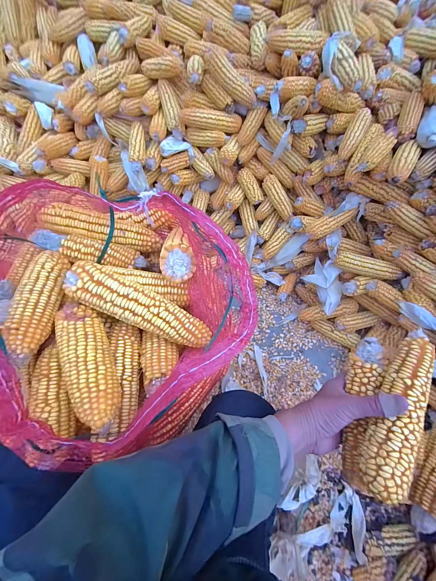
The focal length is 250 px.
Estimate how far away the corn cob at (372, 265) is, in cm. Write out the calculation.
Edge pixels: (335, 257), (402, 275)
Physical size ≈ 19.4 cm
Apparent size = sqrt((402 - 335)^2 + (275 - 257)^2) = 69 px
Distance from the camera = focal length * physical size / apparent size = 250 * 19.4 / 69 = 70.3 cm
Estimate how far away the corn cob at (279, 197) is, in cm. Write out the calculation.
Edge pixels: (265, 176), (290, 217)
Physical size ≈ 15.2 cm
Apparent size = sqrt((290 - 265)^2 + (217 - 176)^2) = 48 px
Distance from the camera = focal length * physical size / apparent size = 250 * 15.2 / 48 = 79.2 cm
